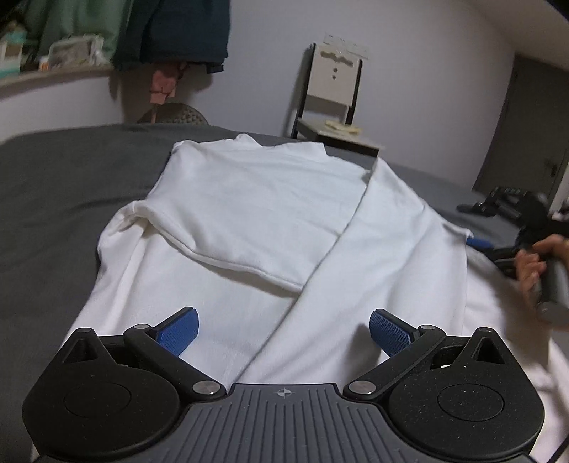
| viewer distance to point 92,235 | 17 centimeters |
| farther-by point 108,260 vs point 294,355 | 2 centimeters |
| distance from point 190,79 to point 294,355 | 158 centimeters |
| nearer item, point 333,300 vs point 113,190 | point 333,300 |
| viewer distance to point 190,79 | 124 centimeters |
| d(point 108,260, point 113,190) | 11 centimeters |
